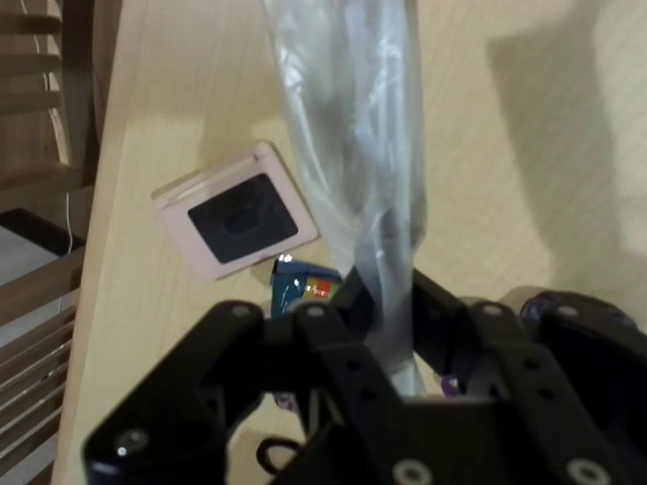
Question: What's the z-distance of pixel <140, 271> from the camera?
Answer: 16.9 inches.

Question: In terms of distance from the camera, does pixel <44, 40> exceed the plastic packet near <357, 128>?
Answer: Yep.

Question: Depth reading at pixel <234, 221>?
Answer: 14.3 inches.

